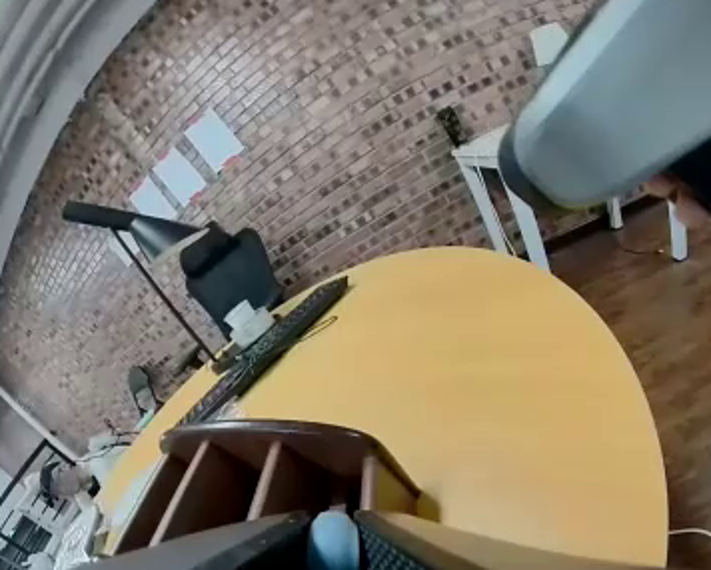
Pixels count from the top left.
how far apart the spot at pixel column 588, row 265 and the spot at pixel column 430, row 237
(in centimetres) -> Roughly 88.2cm in a straight line.
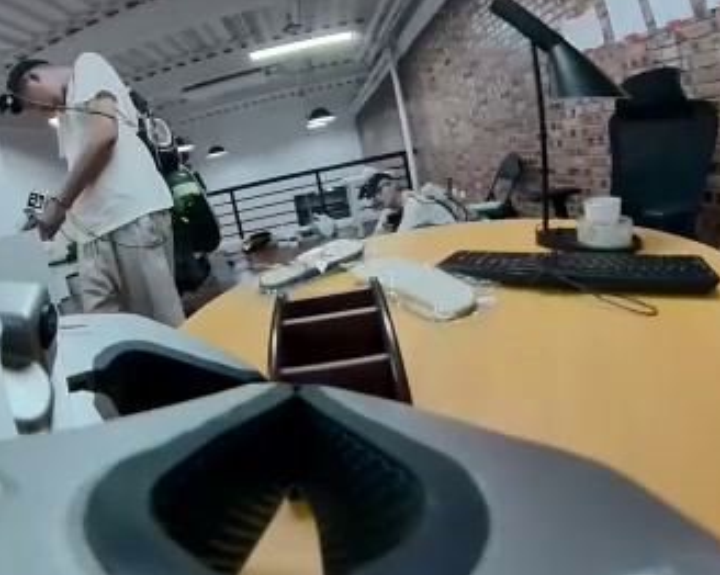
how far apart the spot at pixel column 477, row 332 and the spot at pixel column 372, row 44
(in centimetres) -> Roughly 499.6cm in a straight line.
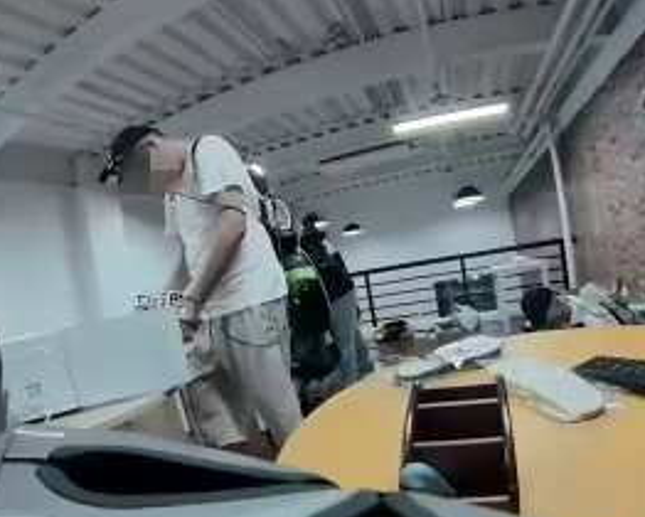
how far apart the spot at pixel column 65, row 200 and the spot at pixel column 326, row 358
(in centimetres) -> Roughly 387.7cm in a straight line.
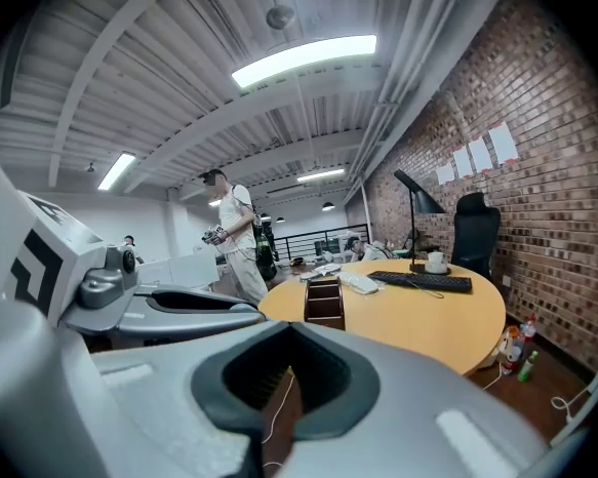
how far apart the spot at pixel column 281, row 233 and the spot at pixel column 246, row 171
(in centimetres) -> Roughly 231.6cm in a straight line.
